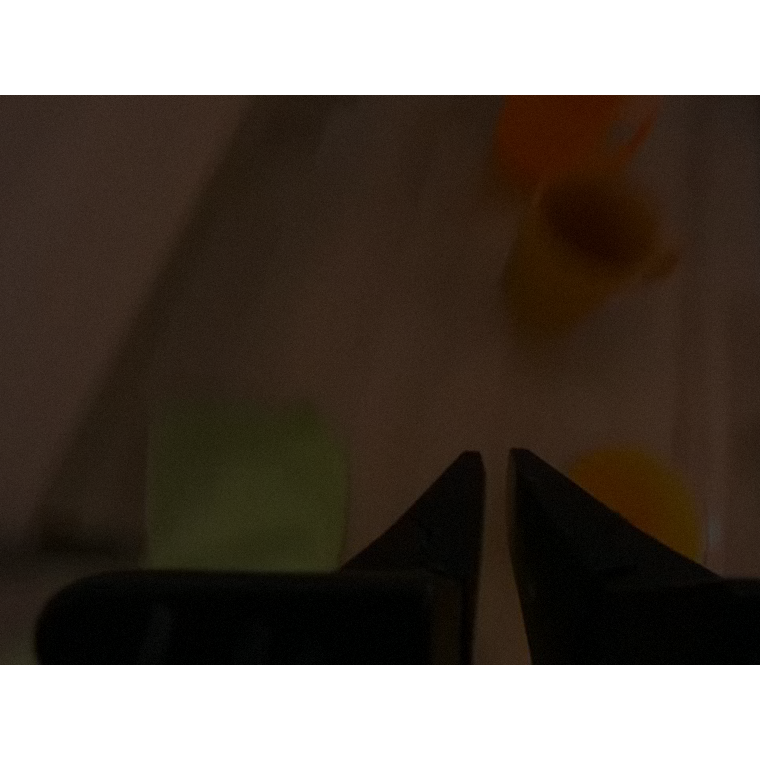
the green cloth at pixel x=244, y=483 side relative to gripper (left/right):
left
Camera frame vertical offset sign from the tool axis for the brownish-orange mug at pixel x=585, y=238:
up
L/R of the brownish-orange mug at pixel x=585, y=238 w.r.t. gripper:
right
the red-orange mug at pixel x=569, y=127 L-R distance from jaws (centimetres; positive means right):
8.2
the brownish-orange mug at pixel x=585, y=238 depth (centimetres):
38.9
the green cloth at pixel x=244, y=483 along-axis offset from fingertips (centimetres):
15.1
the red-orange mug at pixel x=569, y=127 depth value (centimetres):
38.9
